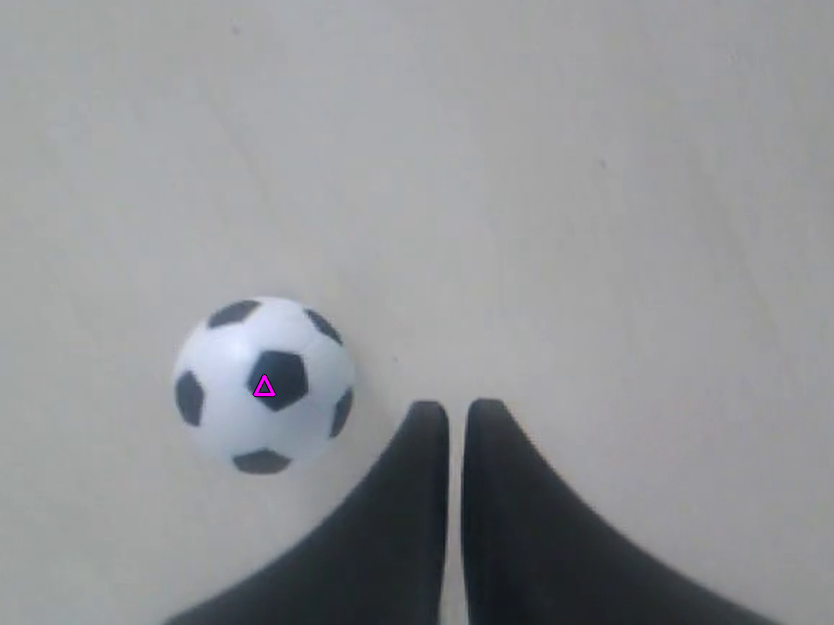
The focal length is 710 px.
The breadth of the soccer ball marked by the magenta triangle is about 32 mm.
